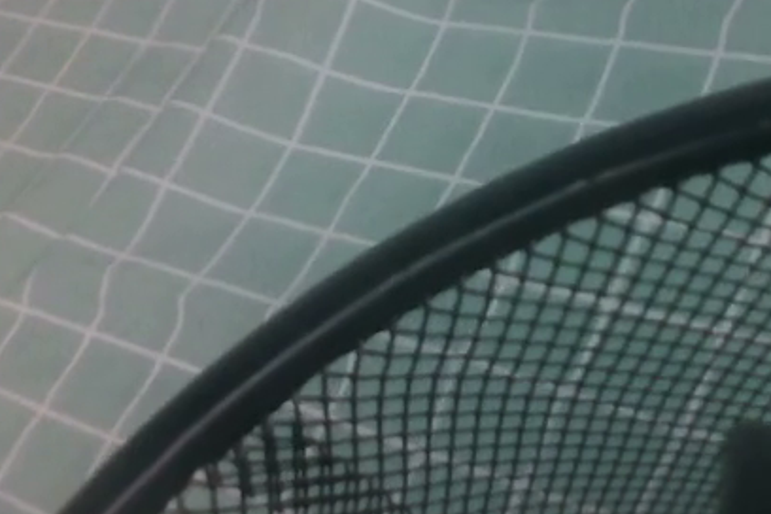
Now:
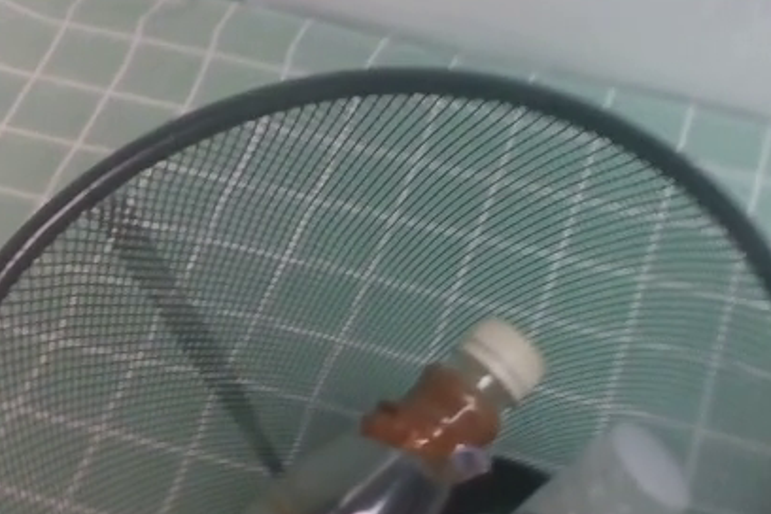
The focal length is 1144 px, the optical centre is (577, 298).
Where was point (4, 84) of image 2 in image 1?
[376, 107]
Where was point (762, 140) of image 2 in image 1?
out of view
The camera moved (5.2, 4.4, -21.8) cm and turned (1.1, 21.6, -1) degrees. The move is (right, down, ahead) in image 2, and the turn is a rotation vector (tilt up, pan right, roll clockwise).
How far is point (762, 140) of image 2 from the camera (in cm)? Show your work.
Same point in image 1: out of view, so can't triangulate
Depth ≈ 67.7 cm
